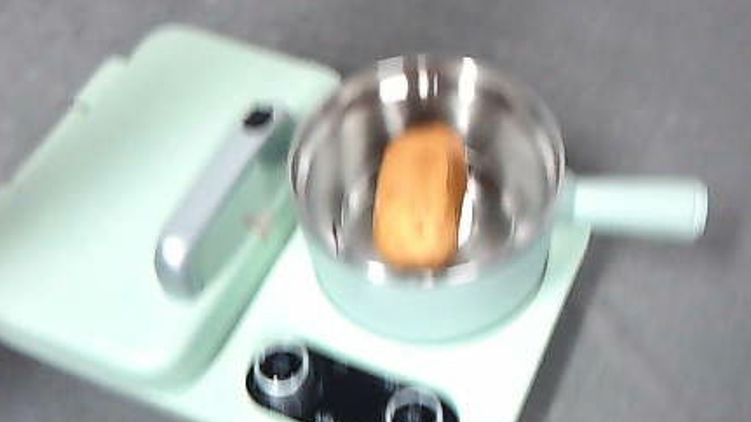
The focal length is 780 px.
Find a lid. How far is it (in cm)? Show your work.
Pixel: (58, 271)
Edge pixels: (49, 360), (243, 45)
Span in the image = √((243 − 49)² + (360 − 45)²) = 370 px
Actual span ≈ 25.2 cm
Depth = focal length × actual span ÷ span in the image = 780 × 25.2 ÷ 370 = 53.1 cm
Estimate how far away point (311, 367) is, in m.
0.464
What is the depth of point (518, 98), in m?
0.449
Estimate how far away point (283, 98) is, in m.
0.534
